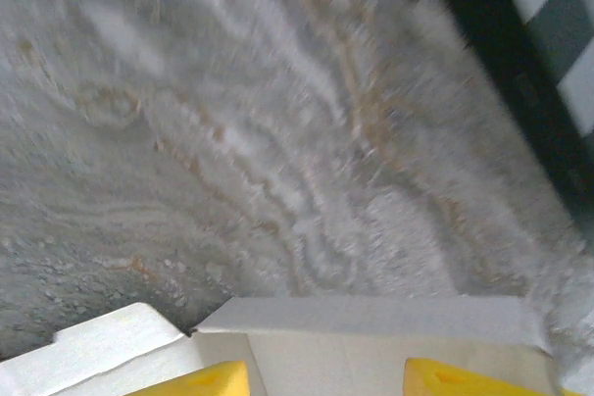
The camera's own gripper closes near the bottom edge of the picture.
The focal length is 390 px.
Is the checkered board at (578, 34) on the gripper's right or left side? From what I can see, right.
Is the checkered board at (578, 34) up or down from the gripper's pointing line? The gripper should go up.
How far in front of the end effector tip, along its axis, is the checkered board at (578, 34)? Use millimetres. Roughly 158 mm.
